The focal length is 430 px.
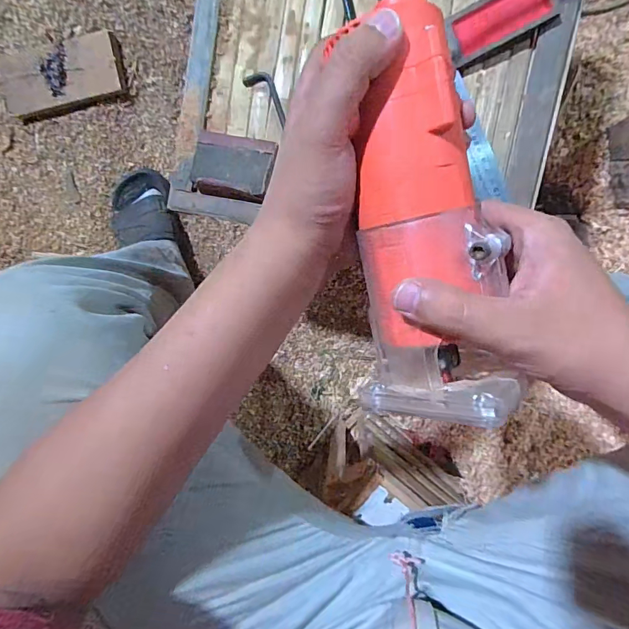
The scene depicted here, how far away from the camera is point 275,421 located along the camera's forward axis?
2.579 feet

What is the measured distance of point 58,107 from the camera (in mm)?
765

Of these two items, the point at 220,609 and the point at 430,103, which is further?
the point at 220,609

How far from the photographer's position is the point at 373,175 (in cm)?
22.1

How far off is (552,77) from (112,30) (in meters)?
0.732

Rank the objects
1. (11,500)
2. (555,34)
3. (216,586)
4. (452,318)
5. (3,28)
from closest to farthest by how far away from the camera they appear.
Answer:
(452,318)
(11,500)
(216,586)
(555,34)
(3,28)

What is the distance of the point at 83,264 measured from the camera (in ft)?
1.376

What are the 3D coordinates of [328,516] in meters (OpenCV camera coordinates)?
(0.013, 0.191, 0.410)

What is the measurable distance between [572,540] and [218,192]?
417mm

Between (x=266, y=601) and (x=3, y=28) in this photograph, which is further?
(x=3, y=28)

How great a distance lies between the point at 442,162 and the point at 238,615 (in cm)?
34.4

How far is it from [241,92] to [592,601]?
1.672 feet

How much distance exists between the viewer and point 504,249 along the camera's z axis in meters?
0.220

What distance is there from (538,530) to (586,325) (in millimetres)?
229

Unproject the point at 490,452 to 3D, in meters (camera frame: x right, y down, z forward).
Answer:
(0.314, 0.246, 0.784)

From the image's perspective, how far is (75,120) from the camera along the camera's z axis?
76.6 centimetres

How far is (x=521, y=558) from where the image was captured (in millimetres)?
353

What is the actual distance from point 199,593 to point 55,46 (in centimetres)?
86.7

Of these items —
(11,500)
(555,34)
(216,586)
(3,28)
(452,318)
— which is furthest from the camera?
(3,28)

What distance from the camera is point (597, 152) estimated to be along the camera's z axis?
676mm

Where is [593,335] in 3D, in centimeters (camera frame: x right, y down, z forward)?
(12.9, 0.9, 20.4)

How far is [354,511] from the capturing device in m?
0.503

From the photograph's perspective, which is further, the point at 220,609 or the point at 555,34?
the point at 555,34
